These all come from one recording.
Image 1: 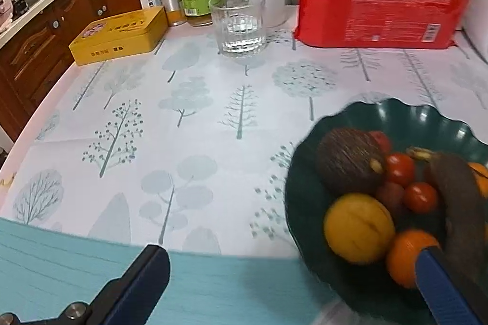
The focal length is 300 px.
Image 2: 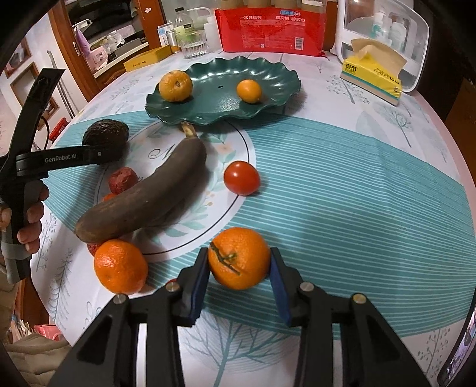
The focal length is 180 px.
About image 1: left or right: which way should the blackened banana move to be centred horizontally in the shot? left
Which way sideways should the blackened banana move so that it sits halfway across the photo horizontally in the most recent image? right
